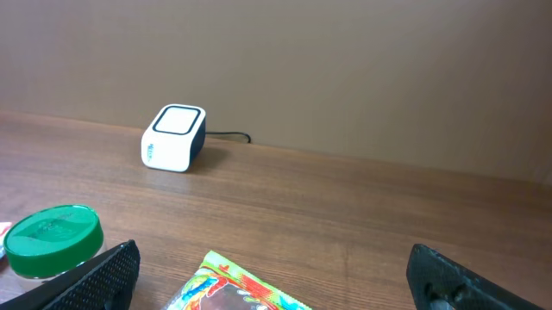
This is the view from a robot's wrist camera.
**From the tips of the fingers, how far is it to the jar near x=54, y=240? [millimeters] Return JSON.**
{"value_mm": 219}

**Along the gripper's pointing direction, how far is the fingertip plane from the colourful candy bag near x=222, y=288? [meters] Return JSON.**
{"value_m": 0.105}

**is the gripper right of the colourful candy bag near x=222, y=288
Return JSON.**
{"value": true}

